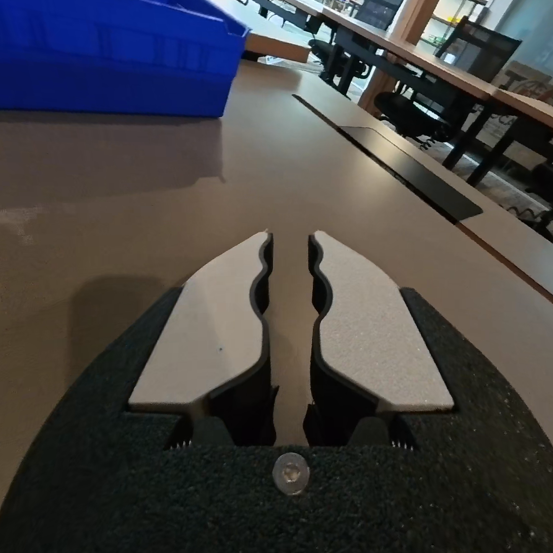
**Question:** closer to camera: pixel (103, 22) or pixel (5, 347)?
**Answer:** pixel (5, 347)

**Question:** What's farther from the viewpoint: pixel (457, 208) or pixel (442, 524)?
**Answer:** pixel (457, 208)

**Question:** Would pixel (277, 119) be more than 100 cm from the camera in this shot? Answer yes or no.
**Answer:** no

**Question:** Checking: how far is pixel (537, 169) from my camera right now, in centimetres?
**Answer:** 176.4

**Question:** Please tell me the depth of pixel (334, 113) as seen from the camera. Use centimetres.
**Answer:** 55.0

